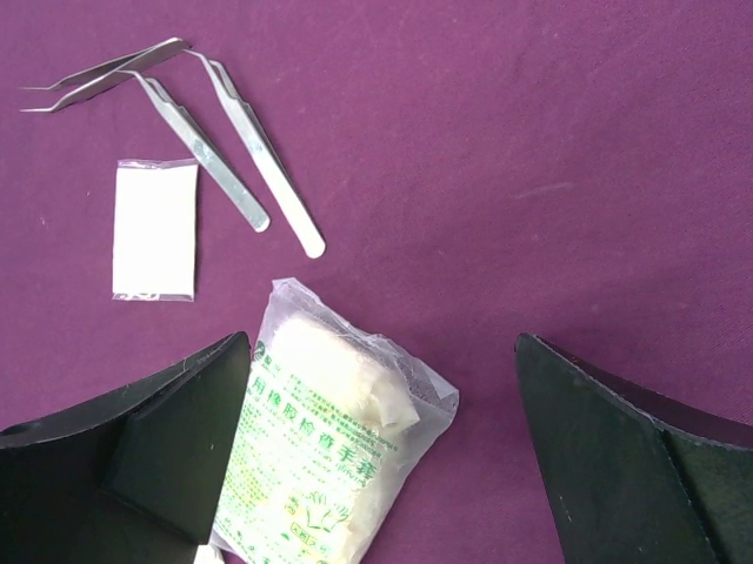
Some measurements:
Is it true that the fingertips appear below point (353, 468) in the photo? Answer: No.
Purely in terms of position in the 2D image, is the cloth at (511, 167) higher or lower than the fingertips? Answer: Higher.
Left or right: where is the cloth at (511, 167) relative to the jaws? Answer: Right.
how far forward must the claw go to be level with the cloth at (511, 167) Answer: 60mm.
